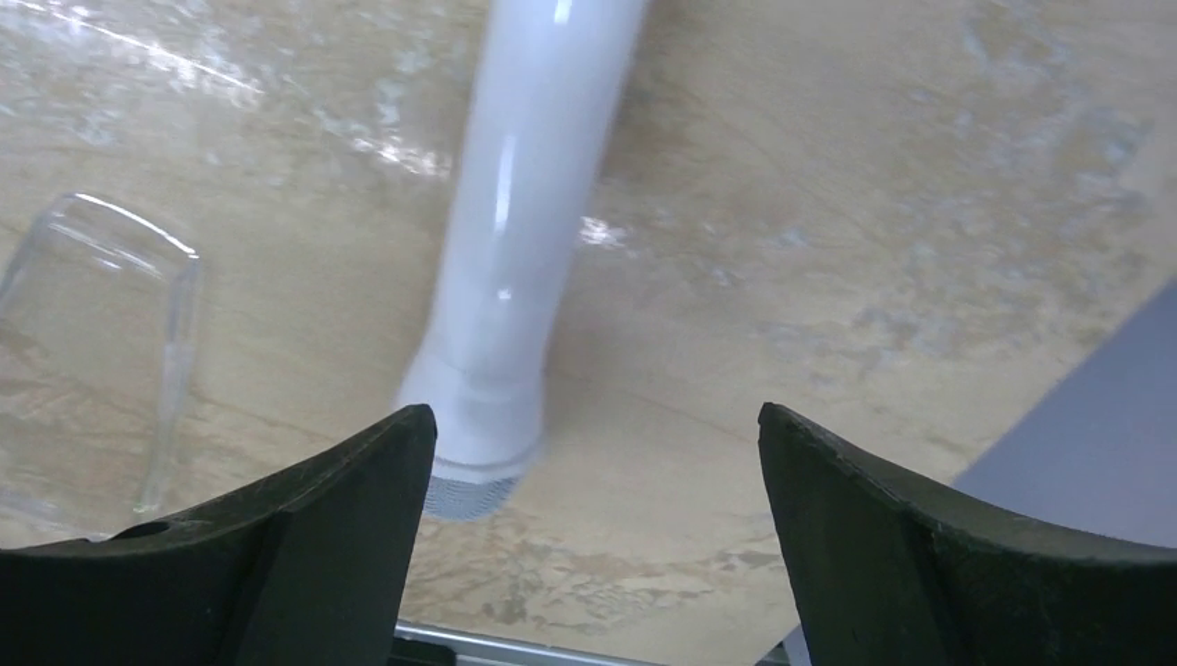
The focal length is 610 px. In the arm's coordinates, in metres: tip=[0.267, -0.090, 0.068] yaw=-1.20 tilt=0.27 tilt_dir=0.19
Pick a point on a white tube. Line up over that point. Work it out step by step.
White tube: at (557, 49)
Going straight down, the gripper lands at: (584, 319)
Gap right in the image ~ -0.006 m
Gap up in the image ~ 0.086 m
Image right, in the arm's axes = (cos(yaw), sin(yaw)) = (cos(-1.20), sin(-1.20)) = (0.362, -0.932)
Image up, in the arm's axes = (-sin(yaw), cos(yaw)) = (0.932, 0.362)
Move = gap right * image right + gap up * image up = -0.006 * (0.362, -0.932) + 0.086 * (0.932, 0.362) = (0.078, 0.037) m
Goal = tip + move = (0.267, -0.090) + (0.078, 0.037) = (0.345, -0.053) m
Distance to move = sqrt(0.078**2 + 0.037**2) = 0.086 m
Lined up already (within 0.02 m)? 0.086 >= 0.02, so no
